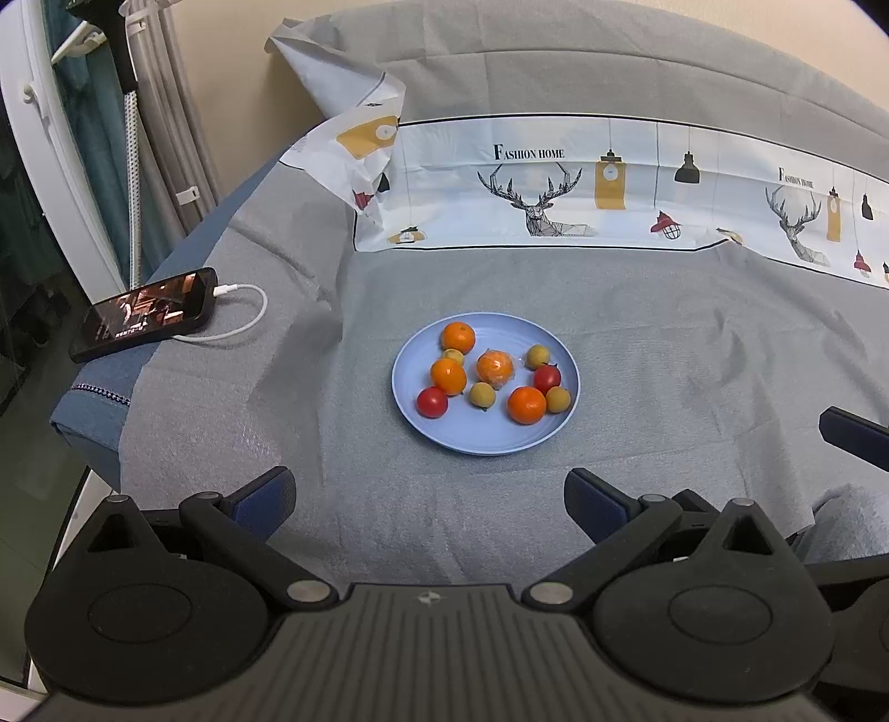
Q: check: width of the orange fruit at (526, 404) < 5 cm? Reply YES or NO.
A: YES
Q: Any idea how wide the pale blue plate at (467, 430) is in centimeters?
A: 19.6 cm
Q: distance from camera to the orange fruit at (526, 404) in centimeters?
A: 39.3 cm
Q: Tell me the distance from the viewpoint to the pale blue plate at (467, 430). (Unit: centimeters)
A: 40.4 cm
